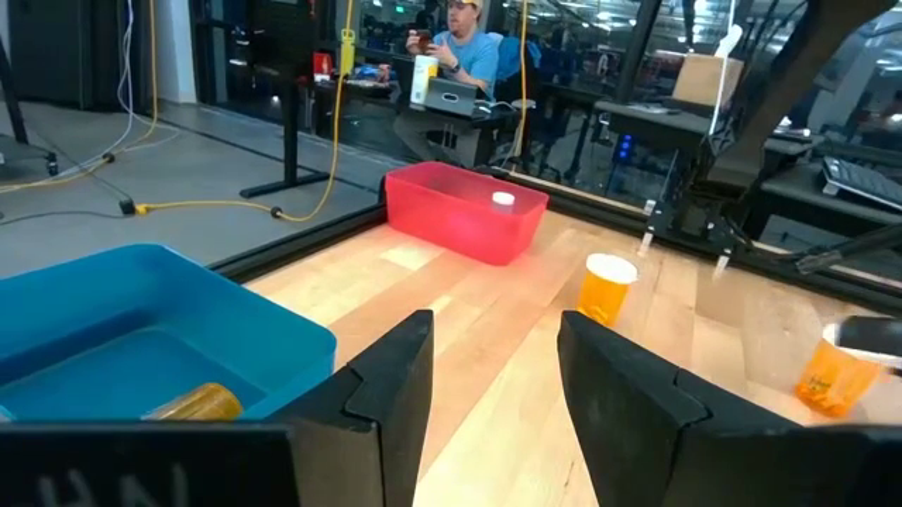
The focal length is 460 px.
The lateral and vertical move bringing the gripper in line with the bottle at pixel <207, 403> is one hundred thirty-seven millimetres to the left and ninety-three millimetres down.
The left/right gap between the gripper fingers and the white cap at pixel <612, 268> measures one hundred thirty-four millimetres to the right.
Along the tool axis, the white cap at pixel <612, 268> sits beyond the tool tip by two hundred ninety-eight millimetres.
